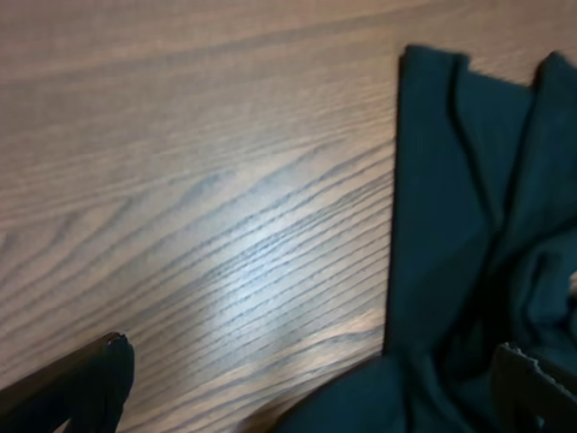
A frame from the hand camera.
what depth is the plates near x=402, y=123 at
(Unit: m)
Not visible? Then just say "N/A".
N/A
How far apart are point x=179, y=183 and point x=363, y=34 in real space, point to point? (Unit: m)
approx. 0.187 m
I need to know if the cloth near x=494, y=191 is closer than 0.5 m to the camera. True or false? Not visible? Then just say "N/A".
true
